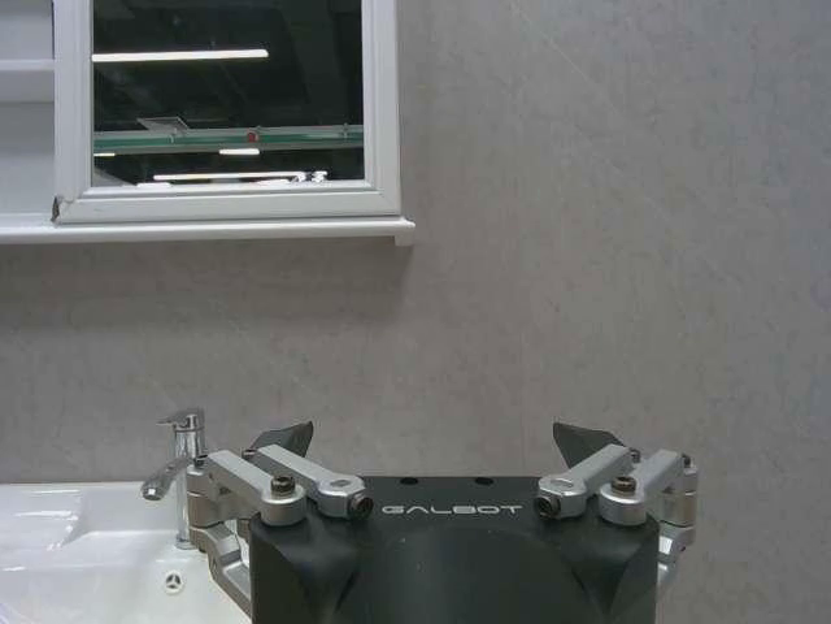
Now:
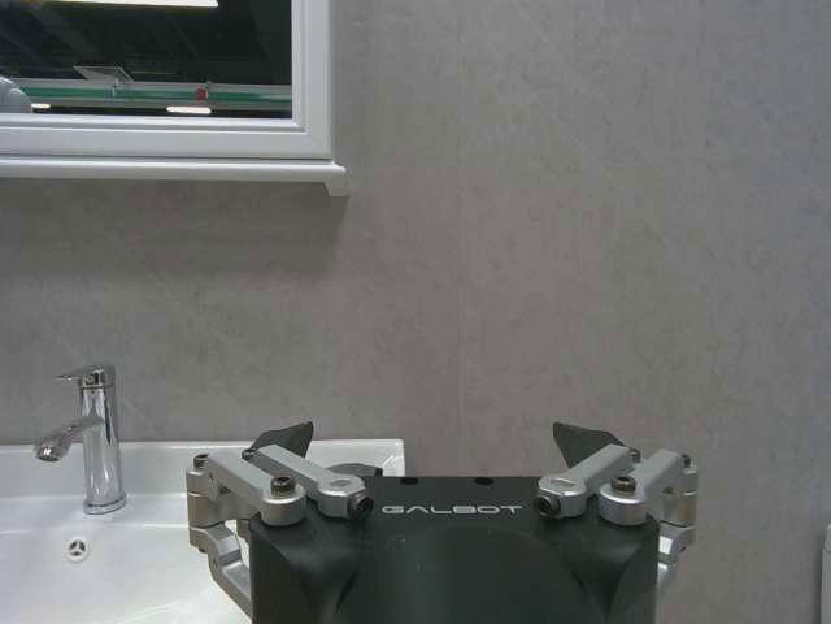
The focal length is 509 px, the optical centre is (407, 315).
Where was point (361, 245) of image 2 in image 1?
[427, 291]
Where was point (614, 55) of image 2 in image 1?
[667, 101]
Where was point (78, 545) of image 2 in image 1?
[174, 578]
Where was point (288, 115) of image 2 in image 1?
[361, 174]
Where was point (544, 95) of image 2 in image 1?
[599, 143]
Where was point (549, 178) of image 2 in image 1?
[607, 222]
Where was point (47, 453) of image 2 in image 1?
[152, 492]
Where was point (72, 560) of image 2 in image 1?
[169, 593]
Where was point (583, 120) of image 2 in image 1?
[638, 165]
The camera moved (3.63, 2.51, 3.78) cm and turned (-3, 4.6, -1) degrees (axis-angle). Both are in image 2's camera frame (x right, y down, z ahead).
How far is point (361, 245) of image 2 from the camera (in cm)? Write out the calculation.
In image 1: (427, 291)
Lens distortion: small
Corrected for the turn = (427, 291) rotated by (3, -4.6, 1) degrees = (387, 264)
Disparity in x = 387 - 361 = 26 px
Pixels from centre = 387 - 407 = -20 px
Depth = (focal length * move right - pixels from centre * move ahead) / disparity = (509 * 3.63 - (-20) * 3.78) / 26 = (1847.67 - (-75.6)) / 26 = 1923.27 / 26 = 74.0 cm
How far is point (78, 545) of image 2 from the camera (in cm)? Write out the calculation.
In image 1: (174, 578)
Lens distortion: small
Corrected for the turn = (174, 578) rotated by (3, -4.6, 1) degrees = (125, 551)
Disparity in x = 125 - 78 = 47 px
Pixels from centre = 125 - 407 = -282 px
Depth = (focal length * move right - pixels from centre * move ahead) / disparity = (509 * 3.63 - (-282) * 3.78) / 47 = (1847.67 - (-1065.96)) / 47 = 2913.63 / 47 = 62.0 cm
